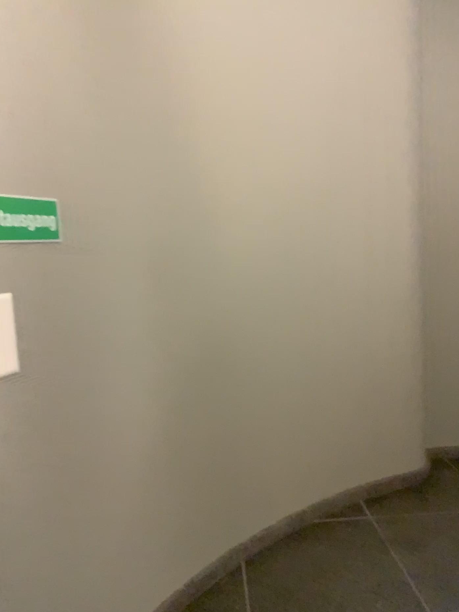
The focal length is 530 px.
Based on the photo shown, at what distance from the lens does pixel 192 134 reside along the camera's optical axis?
6.80 ft

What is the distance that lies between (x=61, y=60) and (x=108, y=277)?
0.65m

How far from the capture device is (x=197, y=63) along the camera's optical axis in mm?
2074

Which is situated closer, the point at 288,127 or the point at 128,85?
the point at 128,85

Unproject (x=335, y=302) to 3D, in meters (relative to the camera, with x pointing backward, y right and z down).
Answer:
(-2.73, 0.54, -0.02)

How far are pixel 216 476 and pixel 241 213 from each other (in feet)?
3.76

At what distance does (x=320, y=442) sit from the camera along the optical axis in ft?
9.02

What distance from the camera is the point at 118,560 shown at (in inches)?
70.8

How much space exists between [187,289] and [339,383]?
3.72ft

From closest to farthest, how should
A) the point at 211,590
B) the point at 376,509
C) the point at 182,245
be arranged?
1. the point at 182,245
2. the point at 211,590
3. the point at 376,509

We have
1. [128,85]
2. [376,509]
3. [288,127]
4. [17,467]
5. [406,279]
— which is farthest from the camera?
[406,279]

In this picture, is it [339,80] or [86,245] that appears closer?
[86,245]

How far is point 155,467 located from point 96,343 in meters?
0.58

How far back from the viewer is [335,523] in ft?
8.61

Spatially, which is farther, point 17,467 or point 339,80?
point 339,80

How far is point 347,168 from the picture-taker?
270cm

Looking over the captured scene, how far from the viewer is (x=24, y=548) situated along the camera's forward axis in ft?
4.64

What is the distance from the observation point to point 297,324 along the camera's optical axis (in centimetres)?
259

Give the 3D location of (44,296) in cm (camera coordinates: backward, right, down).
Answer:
(-147, -51, -2)

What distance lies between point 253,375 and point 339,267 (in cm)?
76

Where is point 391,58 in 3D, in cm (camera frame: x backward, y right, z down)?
(-276, 85, -130)

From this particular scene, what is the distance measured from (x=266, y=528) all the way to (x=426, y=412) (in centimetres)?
123

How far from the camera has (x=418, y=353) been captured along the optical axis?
121 inches
